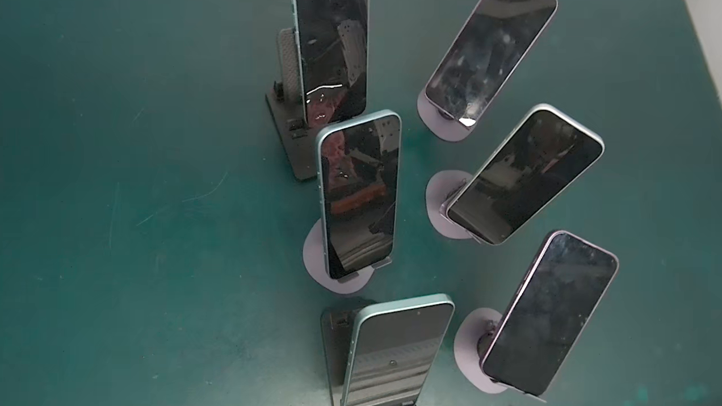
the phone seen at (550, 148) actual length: 5.6 in
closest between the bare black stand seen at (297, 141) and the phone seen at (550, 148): the phone
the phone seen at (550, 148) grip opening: 2.8 in
